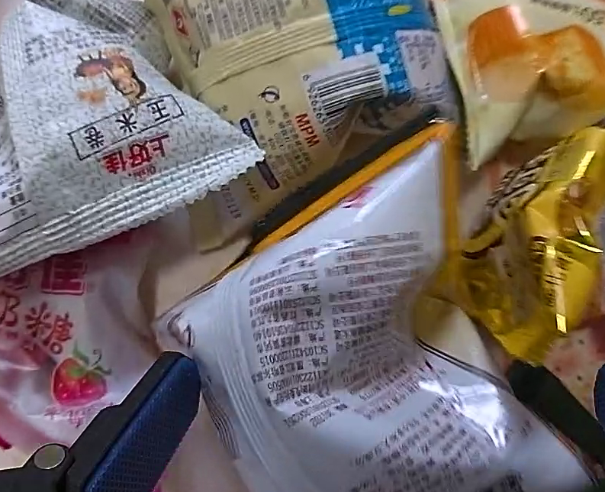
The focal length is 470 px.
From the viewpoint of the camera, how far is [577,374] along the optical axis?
17.4cm

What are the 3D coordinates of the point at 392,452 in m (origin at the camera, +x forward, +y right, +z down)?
(0.100, 0.019, 0.048)

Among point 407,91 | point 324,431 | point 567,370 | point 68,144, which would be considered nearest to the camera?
point 324,431

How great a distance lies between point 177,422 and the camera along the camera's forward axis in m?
0.100

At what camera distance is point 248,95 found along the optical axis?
0.472 ft

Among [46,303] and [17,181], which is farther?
[46,303]

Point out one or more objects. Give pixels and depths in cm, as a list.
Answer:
- grey triangular packet (77,147): 12.3 cm
- gold packet (582,224): 11.0 cm
- white printed packet (352,368): 10.9 cm
- cake packet (545,61): 14.4 cm

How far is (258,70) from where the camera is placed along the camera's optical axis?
141mm

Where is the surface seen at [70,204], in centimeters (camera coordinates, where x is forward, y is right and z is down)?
(12.5, -6.8, -1.1)

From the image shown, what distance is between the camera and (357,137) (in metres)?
0.149

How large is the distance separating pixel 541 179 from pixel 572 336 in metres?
0.093

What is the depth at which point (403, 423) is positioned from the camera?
0.103 m

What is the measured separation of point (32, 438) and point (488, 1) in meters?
0.233

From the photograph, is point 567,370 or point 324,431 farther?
point 567,370

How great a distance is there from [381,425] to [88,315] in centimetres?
10.3

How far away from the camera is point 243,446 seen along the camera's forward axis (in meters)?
0.108

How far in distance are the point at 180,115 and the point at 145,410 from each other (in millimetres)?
87

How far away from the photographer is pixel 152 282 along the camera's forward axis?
0.175 meters
